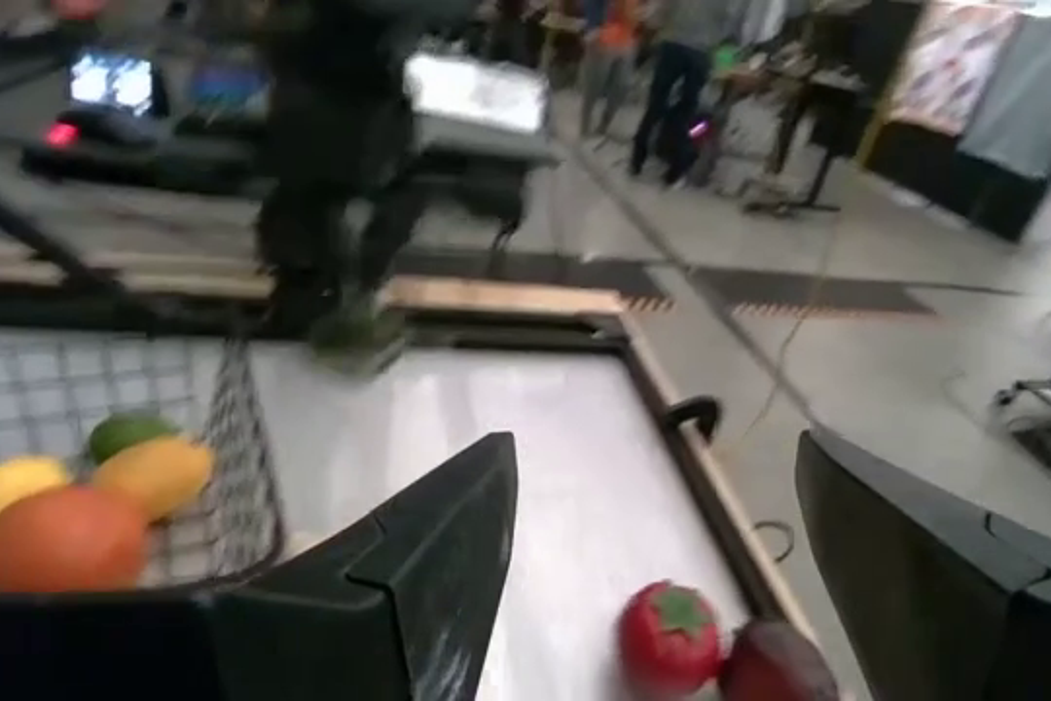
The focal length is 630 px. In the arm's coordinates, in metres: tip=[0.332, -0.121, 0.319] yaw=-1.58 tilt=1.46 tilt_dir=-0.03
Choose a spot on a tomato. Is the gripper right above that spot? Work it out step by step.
Tomato: pixel (672, 633)
Where the gripper would land: below the picture
Offset right in the picture ≈ 0.091 m
Offset up in the picture ≈ 0.181 m
Picture right, in the arm's axes = (cos(yaw), sin(yaw)) = (cos(-1.58), sin(-1.58)) = (-0.009, -1.000)
Picture up, in the arm's axes = (-sin(yaw), cos(yaw)) = (1.000, -0.009)
Move = offset right × picture right + offset up × picture up = 0.091 × (-0.009, -1.000) + 0.181 × (1.000, -0.009) = (0.180, -0.093) m
Goal = tip + move = (0.332, -0.121) + (0.180, -0.093) = (0.512, -0.214) m
Distance to move = √(0.180² + (-0.093)²) = 0.203 m
Lined up (within 0.02 m)? 0.203 ≥ 0.02, so no
